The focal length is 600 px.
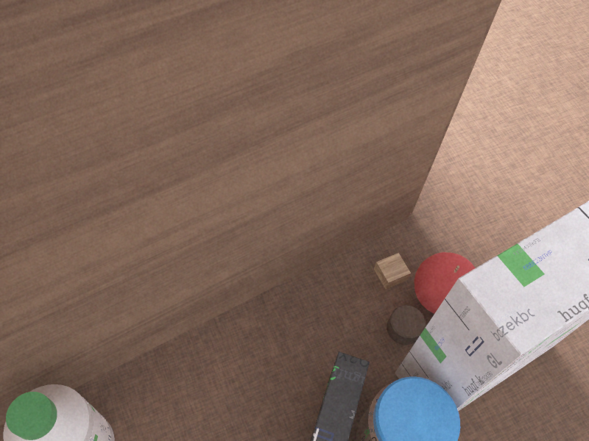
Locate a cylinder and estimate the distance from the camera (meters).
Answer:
(406, 324), 0.566 meters

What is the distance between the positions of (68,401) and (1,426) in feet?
0.438

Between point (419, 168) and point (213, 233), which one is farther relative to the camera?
point (419, 168)

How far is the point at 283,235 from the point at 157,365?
0.571ft

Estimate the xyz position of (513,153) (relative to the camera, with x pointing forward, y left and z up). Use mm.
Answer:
(705, -258, 79)

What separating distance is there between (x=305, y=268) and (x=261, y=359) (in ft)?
0.340

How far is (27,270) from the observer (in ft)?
1.201

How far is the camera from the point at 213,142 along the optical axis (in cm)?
36.2

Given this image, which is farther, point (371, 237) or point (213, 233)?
point (371, 237)

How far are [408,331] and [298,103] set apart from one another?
0.279 meters

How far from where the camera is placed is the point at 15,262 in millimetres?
353

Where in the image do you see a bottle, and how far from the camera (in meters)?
(54, 417), 0.416 meters

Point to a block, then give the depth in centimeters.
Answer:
[392, 270], 60.1 centimeters

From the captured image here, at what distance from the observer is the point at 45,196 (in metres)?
0.322

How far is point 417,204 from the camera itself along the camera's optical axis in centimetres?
66.2

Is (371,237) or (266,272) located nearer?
(266,272)

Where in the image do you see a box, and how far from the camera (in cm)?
(506, 312), 37.0 cm

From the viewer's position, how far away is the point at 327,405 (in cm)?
47.4

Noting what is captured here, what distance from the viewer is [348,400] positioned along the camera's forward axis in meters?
0.476

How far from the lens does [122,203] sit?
1.189 ft

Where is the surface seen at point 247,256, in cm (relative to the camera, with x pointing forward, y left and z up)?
(51.5, 4.1, -3.1)
